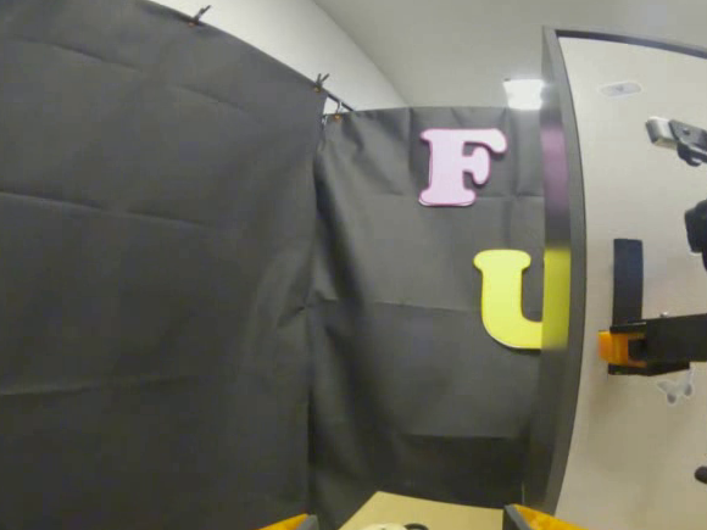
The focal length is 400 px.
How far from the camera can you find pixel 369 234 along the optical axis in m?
1.259

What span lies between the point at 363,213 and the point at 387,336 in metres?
0.467

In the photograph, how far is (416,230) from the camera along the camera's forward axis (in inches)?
48.61

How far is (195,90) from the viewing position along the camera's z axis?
927 millimetres

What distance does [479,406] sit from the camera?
3.304 feet

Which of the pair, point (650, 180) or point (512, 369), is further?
point (512, 369)

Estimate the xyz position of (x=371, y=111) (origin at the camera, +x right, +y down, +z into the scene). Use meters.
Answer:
(0.051, -0.704, 1.461)

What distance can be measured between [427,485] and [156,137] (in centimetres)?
136.3

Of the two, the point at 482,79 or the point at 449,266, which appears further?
the point at 482,79

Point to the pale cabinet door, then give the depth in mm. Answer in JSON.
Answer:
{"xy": [671, 269], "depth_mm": 316}

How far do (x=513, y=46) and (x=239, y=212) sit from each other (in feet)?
7.543

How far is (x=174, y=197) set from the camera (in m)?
0.875

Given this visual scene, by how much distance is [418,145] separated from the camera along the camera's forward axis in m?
1.335

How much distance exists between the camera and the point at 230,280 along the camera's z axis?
3.298ft

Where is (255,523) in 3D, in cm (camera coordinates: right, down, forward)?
(-33.1, 84.6, 89.4)

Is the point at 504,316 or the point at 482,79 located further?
the point at 482,79

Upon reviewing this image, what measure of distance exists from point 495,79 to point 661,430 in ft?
9.748

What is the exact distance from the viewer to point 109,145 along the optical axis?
0.718 m
